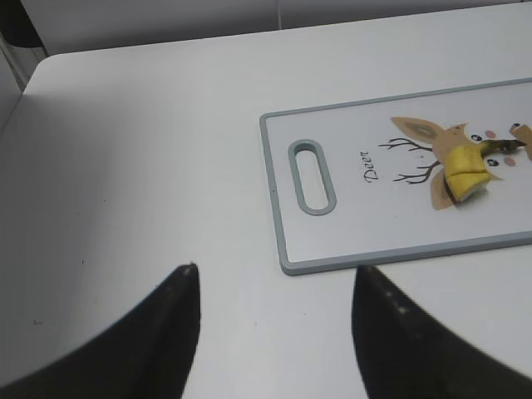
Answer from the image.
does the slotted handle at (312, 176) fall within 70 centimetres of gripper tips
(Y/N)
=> Y.
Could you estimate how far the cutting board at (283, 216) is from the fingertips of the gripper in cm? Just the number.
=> 29.8
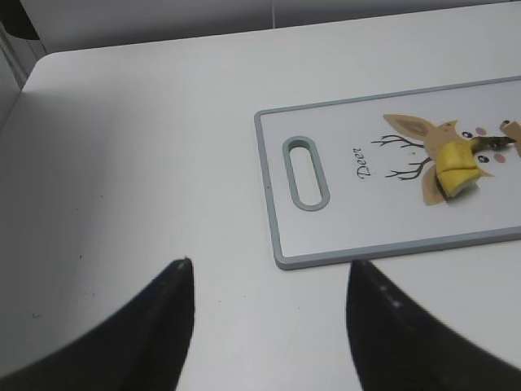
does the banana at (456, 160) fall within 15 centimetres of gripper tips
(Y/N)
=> N.
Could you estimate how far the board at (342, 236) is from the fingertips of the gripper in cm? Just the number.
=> 28.4
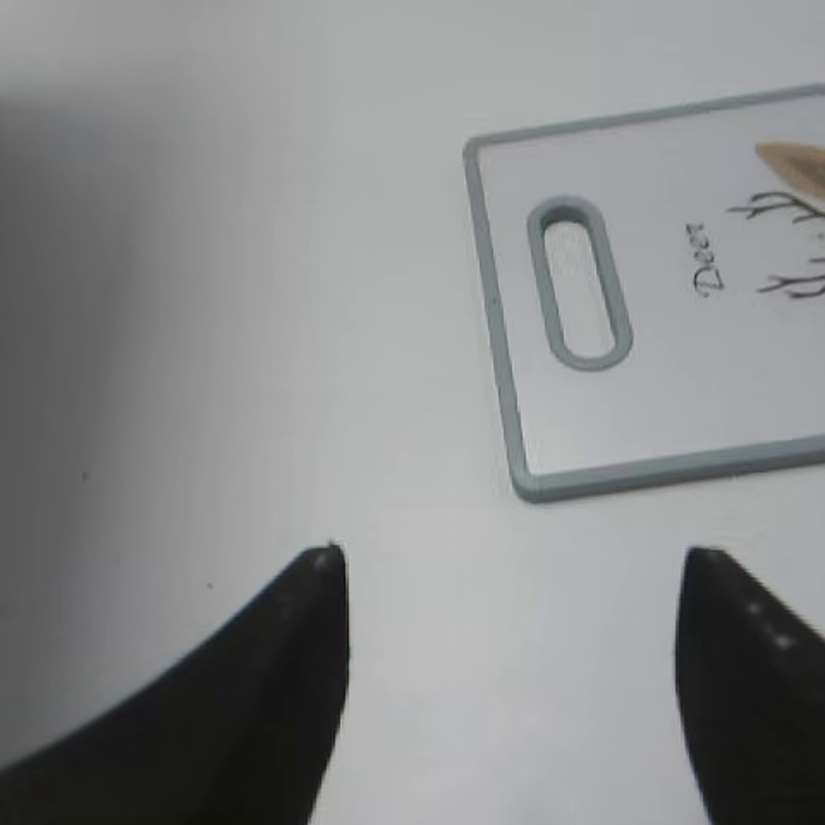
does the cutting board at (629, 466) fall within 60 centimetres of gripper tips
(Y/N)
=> Y.
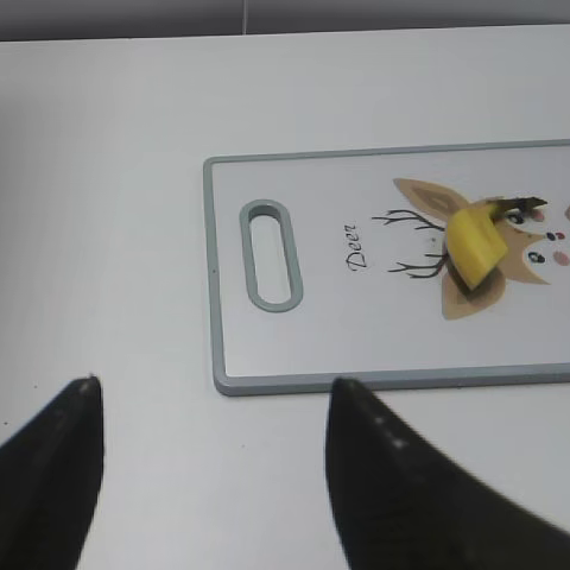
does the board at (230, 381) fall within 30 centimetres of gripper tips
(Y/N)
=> Y.
